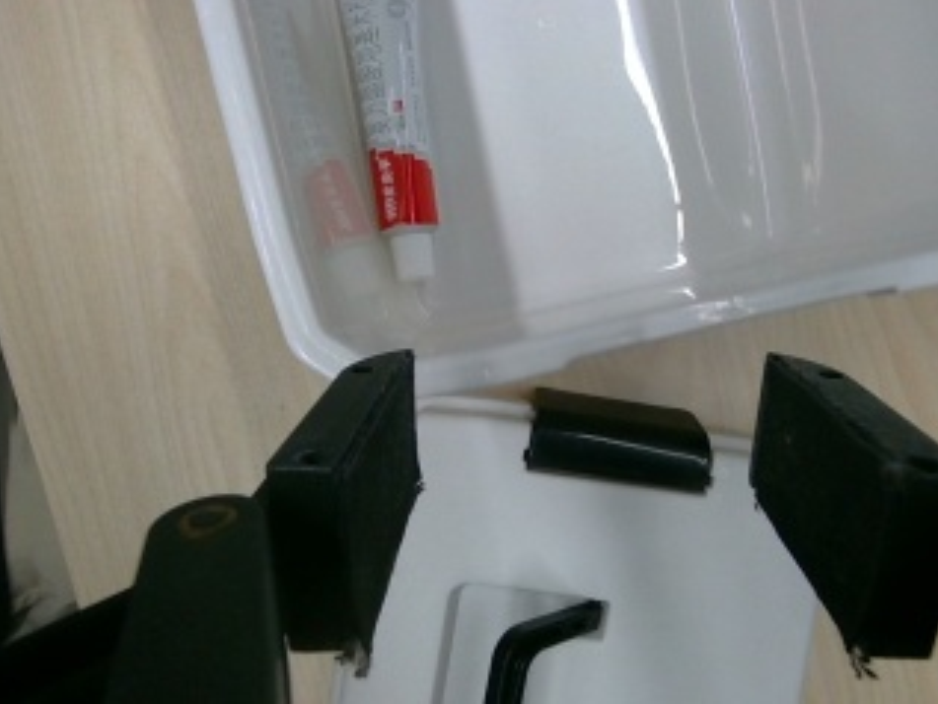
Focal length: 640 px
Reading this photo right to left, which comes first, the slim white tube or the black latch? The black latch
If the picture were flipped upside down, would the black latch be below the slim white tube? No
Sweeping your eyes across this photo in one direction, from which side, left or right, should you start so that the black latch is seen before the slim white tube? Right
